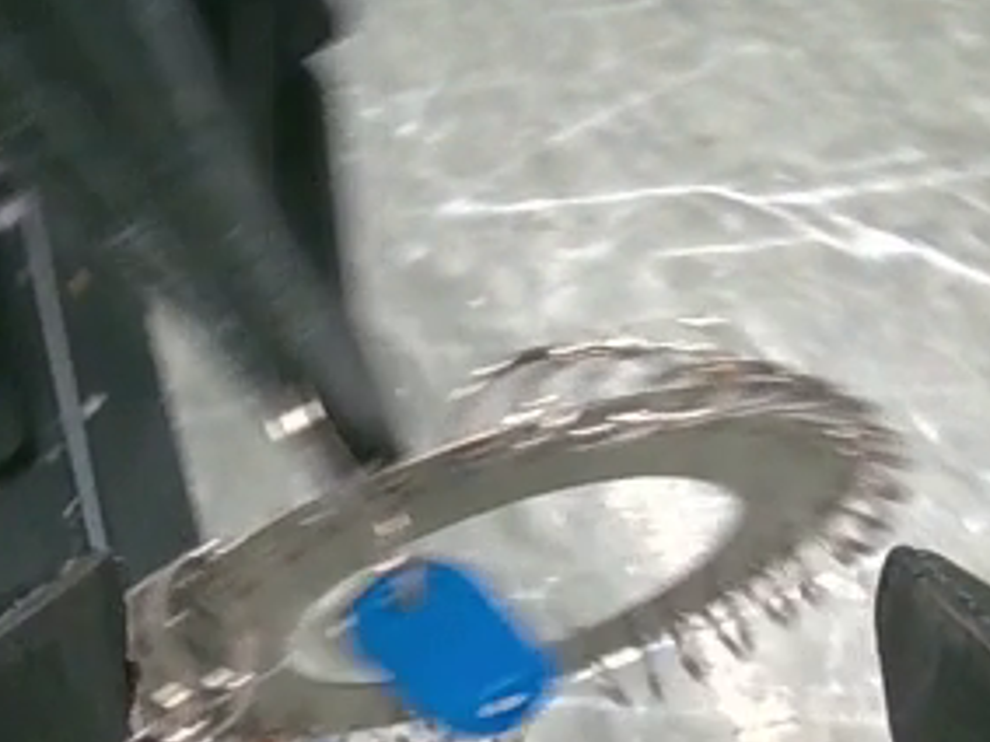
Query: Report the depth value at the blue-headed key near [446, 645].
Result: 20.3 cm
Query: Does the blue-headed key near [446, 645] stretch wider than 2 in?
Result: No
